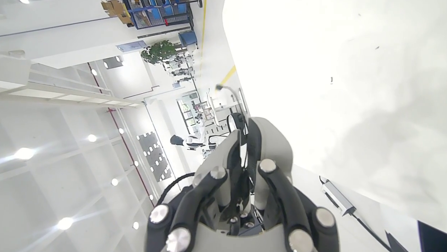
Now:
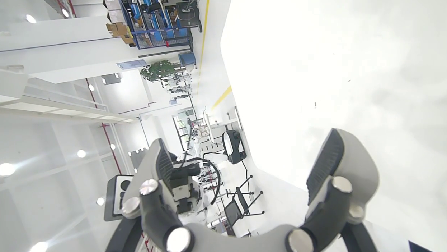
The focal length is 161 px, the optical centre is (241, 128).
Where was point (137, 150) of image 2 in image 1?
[145, 134]
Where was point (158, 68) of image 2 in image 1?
[159, 49]
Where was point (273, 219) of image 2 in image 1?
hidden
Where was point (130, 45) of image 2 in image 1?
[128, 24]
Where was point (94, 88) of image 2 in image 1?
[97, 73]
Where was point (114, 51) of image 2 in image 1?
[113, 33]
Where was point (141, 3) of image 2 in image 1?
out of view
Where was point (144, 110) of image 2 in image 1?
[148, 94]
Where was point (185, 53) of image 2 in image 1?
[186, 32]
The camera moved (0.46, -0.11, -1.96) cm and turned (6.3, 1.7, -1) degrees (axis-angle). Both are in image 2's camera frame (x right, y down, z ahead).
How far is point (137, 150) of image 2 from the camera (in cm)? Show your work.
Same point in image 1: (145, 134)
Lens distortion: small
With the camera's turn undone = (145, 134) rotated by (-6.3, -1.7, 1) degrees = (137, 150)
Shift in x = 137 - 137 = 0 px, too small to triangulate
Depth by eye ≈ 669.2 cm
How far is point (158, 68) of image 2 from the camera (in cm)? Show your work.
Same point in image 1: (159, 49)
Lens distortion: small
With the camera's turn undone = (159, 49) rotated by (-6.3, -1.7, 1) degrees = (158, 68)
Shift in x = 158 - 158 = 0 px, too small to triangulate
Depth by eye ≈ 507.5 cm
